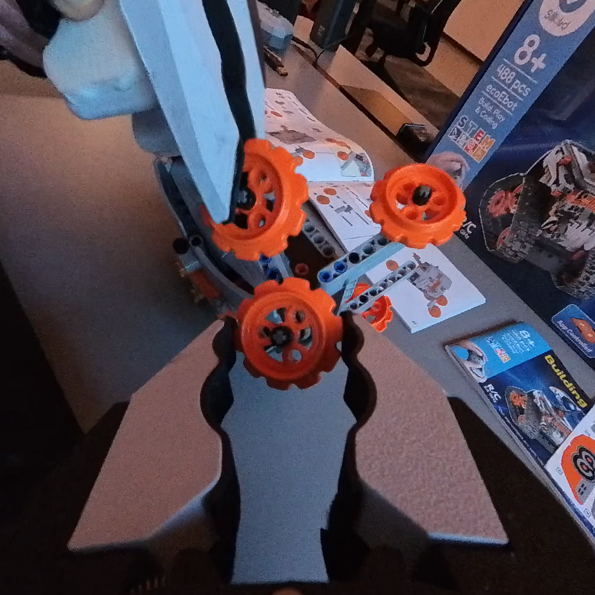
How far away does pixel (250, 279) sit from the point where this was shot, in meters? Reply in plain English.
The camera sees pixel (250, 279) at a depth of 0.174 meters.
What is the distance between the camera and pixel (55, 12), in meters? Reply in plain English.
From where the picture was taken, pixel (55, 12) is about 0.136 meters away.
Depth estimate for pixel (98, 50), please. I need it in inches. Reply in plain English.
Pixel (98, 50) has a depth from the camera of 5.2 inches.
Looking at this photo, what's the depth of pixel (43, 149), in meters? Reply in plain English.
The camera sees pixel (43, 149) at a depth of 0.275 meters.
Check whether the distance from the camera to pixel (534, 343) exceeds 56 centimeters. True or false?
false
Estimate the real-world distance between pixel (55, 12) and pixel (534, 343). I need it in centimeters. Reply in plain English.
The distance separating pixel (55, 12) and pixel (534, 343) is roughly 38.4 centimeters.
